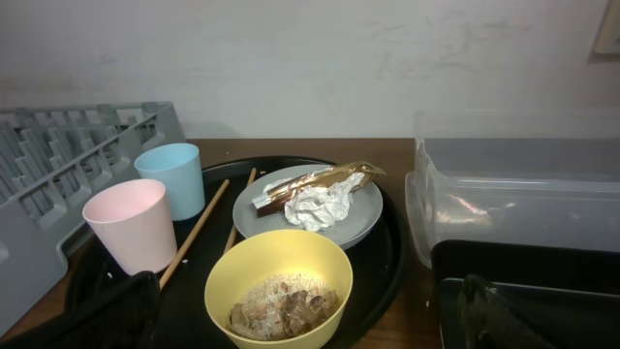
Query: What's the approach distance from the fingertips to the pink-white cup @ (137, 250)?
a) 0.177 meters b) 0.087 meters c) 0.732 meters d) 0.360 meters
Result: a)
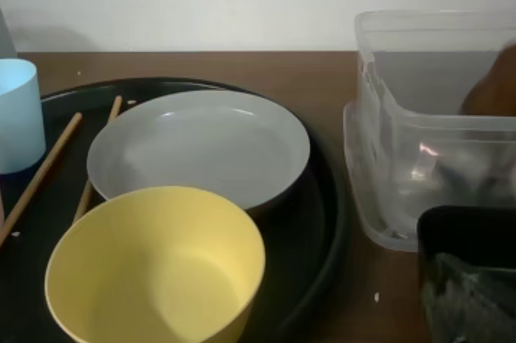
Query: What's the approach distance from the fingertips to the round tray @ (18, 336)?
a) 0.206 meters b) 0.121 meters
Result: b)
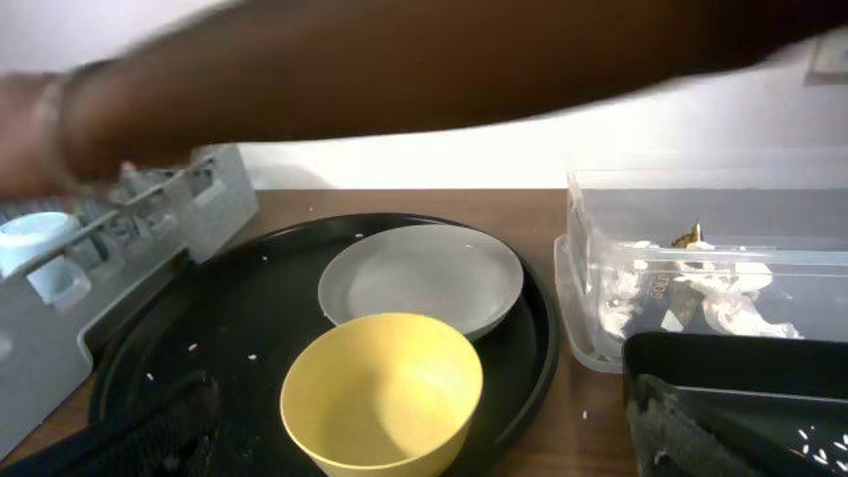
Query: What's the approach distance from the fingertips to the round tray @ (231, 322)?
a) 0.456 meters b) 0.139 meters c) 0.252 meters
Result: c)
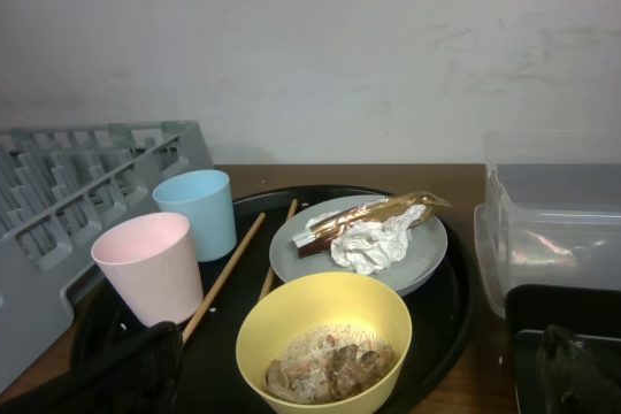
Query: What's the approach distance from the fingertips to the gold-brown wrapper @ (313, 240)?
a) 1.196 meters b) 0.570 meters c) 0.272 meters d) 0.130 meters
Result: c)
